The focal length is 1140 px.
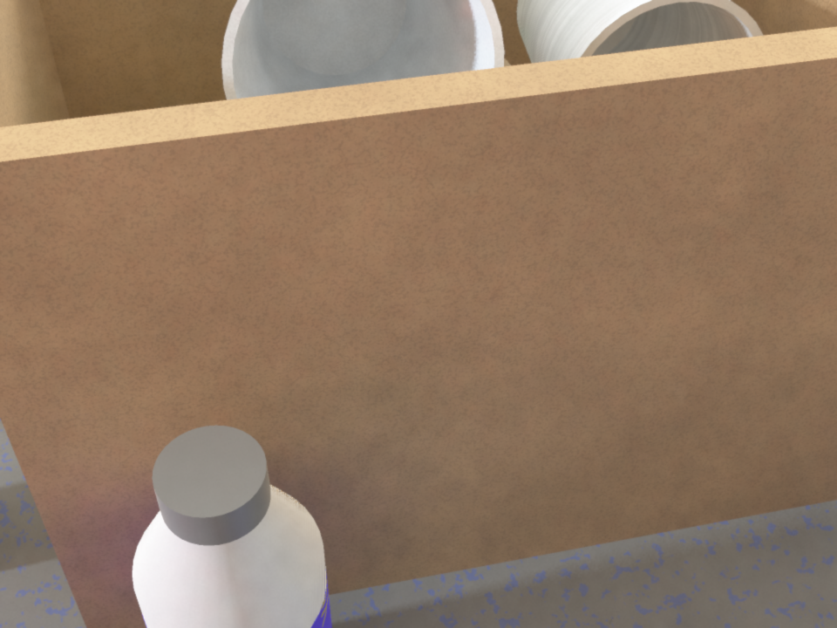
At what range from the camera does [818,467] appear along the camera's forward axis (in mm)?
446

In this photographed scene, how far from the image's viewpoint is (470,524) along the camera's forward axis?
422mm

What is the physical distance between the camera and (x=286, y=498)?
33.1 cm

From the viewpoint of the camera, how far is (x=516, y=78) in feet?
0.960

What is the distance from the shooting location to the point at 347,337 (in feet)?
1.103

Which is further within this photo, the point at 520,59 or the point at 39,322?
the point at 520,59

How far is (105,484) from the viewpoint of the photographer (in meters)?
0.361

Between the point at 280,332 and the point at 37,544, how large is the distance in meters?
0.186

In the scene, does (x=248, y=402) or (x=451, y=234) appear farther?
(x=248, y=402)

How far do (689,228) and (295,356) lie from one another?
12.2 cm

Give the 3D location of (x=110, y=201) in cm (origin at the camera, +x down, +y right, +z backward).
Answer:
(-2.8, -7.7, -28.3)

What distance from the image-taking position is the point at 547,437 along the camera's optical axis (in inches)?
15.49

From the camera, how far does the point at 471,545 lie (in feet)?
1.419

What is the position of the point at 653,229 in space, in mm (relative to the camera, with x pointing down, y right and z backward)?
(-24, 68, -332)

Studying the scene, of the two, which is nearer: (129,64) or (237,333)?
(237,333)

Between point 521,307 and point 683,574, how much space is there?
0.160m

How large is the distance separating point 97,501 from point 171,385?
5.9 cm

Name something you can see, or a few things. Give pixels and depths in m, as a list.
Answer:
- bottle (227, 542): 0.300 m
